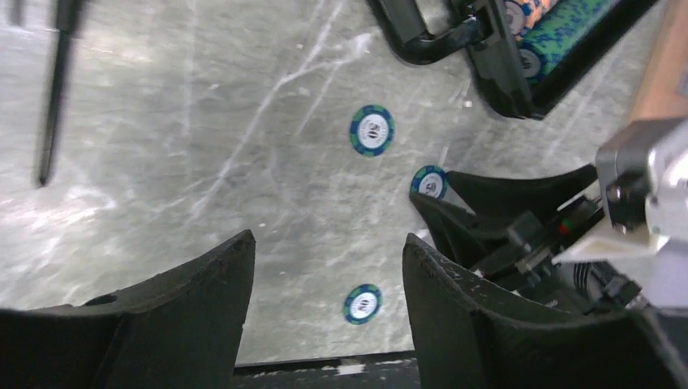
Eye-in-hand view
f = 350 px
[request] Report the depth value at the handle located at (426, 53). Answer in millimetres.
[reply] 253
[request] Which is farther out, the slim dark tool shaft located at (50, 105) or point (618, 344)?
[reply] slim dark tool shaft located at (50, 105)
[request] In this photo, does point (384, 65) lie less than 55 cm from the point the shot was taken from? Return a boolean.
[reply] true
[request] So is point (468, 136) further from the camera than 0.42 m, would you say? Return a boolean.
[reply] false
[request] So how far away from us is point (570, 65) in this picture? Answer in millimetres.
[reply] 302
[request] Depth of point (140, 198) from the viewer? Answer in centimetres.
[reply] 21
